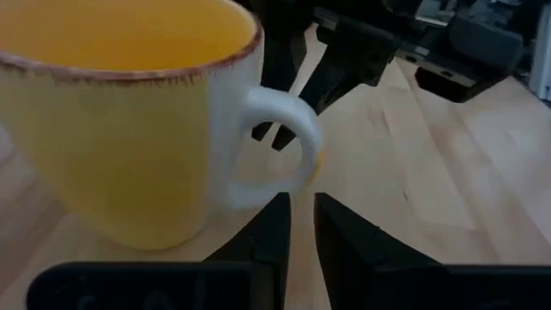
> Find the depth of pixel <491, 34>. Report lengths in centimetres. Reply in plain English.
It's about 13.1 centimeters away.
> Straight-line distance, pixel <322, 305> to pixel <530, 42> (centimetres)? Reply in plain English.
Around 50.4 centimeters.
> I need to know which is nearer the camera, pixel <519, 12> or pixel <334, 14>. Reply in plain English.
Pixel <334, 14>.
> distance camera pixel <530, 42>
Report lengths in centimetres. Reply in plain English.
It's 41.4 centimeters away.
> Does pixel <322, 305> sit beyond the 9 centimeters mark from the camera?
yes
> What's the camera depth reading for pixel <534, 252> (centimetres)? Reply in plain English.
Around 19.0 centimeters.
